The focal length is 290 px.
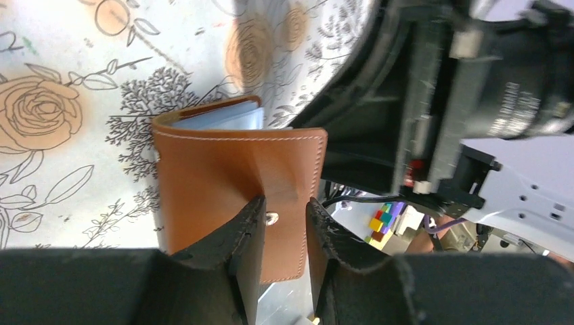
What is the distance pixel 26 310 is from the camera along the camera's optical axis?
0.097ft

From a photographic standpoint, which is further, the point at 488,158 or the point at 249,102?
the point at 488,158

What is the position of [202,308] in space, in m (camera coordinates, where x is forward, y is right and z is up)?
(0.053, -0.016, -0.026)

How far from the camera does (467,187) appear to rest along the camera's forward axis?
31.9 centimetres

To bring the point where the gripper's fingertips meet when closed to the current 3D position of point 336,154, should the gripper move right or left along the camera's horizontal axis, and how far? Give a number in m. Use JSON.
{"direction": "right", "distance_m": 0.030}

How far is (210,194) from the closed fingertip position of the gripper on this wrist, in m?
0.04

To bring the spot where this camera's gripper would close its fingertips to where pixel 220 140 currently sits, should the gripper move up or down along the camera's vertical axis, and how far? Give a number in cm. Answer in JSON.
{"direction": "up", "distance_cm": 3.0}

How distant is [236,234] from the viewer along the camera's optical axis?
9.2cm

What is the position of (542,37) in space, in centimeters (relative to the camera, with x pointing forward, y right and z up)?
(12.5, 11.0, 5.5)

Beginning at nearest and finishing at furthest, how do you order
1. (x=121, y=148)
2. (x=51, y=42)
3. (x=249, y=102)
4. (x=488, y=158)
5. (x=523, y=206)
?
(x=51, y=42) < (x=121, y=148) < (x=249, y=102) < (x=523, y=206) < (x=488, y=158)

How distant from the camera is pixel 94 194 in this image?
12.5 cm

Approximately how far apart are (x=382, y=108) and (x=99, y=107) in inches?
5.01

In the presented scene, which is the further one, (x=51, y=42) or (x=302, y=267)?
(x=302, y=267)

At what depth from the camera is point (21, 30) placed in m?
0.09

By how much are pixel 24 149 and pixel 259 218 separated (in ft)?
0.28

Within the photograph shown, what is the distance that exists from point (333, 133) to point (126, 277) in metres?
0.14

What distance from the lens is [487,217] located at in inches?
12.05

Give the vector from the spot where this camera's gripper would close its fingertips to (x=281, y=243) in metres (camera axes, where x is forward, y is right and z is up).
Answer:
(0.018, -0.002, -0.026)

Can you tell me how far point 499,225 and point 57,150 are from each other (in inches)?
14.78

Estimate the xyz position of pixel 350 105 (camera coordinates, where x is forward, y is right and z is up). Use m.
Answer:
(0.140, 0.030, 0.029)

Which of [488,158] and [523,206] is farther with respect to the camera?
[488,158]

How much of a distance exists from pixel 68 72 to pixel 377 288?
0.386 ft

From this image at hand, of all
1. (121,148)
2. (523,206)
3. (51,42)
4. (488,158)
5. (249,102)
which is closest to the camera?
(51,42)

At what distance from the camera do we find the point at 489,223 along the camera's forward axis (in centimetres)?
31.0

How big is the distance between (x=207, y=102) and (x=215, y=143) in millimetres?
39

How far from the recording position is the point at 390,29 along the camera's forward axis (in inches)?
4.53

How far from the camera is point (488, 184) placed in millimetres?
313
